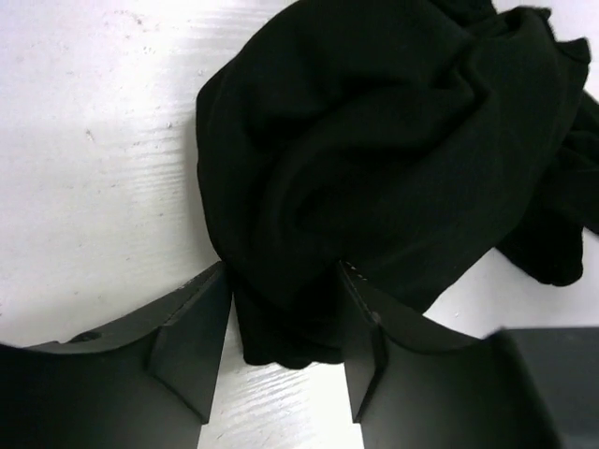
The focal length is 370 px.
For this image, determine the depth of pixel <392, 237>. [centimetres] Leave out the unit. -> 13.5
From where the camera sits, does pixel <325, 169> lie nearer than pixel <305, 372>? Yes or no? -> Yes
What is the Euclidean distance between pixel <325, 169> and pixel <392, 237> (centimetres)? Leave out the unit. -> 3.5
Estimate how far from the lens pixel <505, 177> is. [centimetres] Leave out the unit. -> 15.6
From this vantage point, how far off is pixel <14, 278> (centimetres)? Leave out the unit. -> 12.9
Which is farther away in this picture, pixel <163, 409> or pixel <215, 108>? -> pixel <215, 108>
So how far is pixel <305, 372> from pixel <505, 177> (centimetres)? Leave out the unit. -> 12.5
